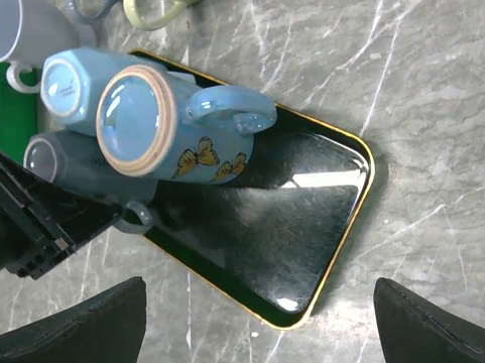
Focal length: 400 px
### how long the glossy ceramic mug at 163,127 is? Use millimetres. Digits only.
134

### Guess how far the glossy ceramic mug at 163,127 is from the lens. Use millimetres. Digits only.
284

### width of the glossy ceramic mug at 163,127? Use millimetres. Digits only.
77

### Camera distance of the black tray? Use millimetres. Digits only.
384

